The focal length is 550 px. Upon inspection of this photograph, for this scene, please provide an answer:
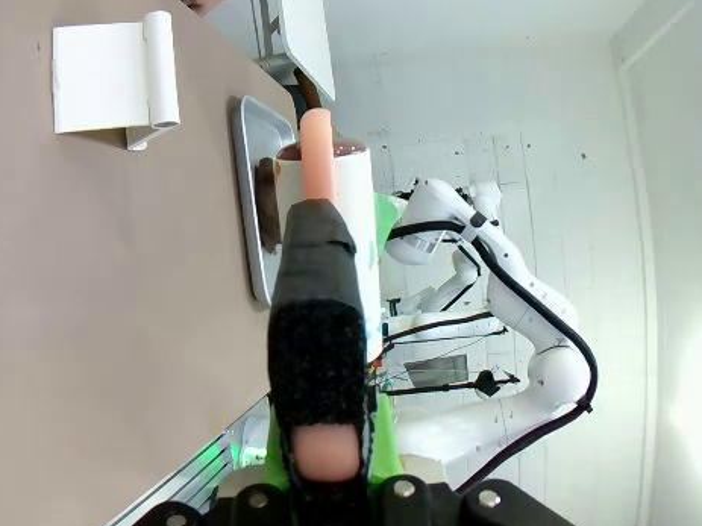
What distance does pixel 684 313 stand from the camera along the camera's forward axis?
318.6 centimetres

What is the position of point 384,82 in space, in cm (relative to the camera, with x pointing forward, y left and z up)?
(421.2, -27.7, 144.0)

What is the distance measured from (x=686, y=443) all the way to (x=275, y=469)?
394.7 cm

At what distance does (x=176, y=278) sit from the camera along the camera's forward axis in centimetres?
62.2

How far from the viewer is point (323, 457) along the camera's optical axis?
9.9 cm

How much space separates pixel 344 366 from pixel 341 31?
13.362 feet

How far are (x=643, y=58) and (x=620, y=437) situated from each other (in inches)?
113.46

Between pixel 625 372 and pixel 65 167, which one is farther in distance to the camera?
pixel 625 372

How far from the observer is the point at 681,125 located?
9.777 feet

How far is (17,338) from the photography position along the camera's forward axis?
354 mm

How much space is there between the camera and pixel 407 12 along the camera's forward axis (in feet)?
11.687

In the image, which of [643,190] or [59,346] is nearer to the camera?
[59,346]

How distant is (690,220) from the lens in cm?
302.0

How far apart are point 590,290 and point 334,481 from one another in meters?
4.275

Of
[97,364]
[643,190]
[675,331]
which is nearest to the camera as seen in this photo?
[97,364]

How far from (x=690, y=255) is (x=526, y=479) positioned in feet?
7.161

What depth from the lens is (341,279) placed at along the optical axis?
98 millimetres

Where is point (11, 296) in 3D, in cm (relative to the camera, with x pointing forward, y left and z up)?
(35.3, 25.2, -2.2)

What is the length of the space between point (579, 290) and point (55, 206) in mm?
4096

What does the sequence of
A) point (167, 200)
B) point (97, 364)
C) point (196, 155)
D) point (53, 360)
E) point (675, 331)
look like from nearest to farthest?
point (53, 360)
point (97, 364)
point (167, 200)
point (196, 155)
point (675, 331)

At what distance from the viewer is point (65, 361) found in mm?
408

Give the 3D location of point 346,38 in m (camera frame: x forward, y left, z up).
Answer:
(3.897, 0.018, 1.691)

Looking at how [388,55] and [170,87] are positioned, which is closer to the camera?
[170,87]
